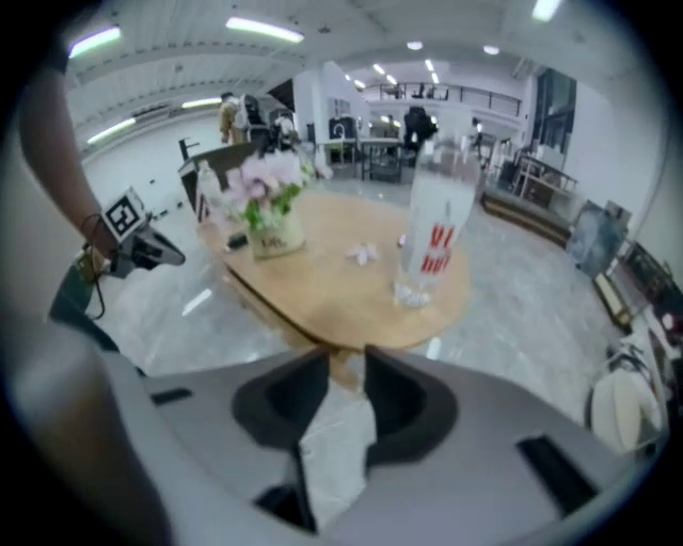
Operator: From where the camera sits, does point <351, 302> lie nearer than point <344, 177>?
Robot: Yes.
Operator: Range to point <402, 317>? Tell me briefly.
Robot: Point <402, 317> sits 216 mm from the camera.
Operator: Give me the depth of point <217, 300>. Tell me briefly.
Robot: The distance between the lens and point <217, 300> is 832 mm.
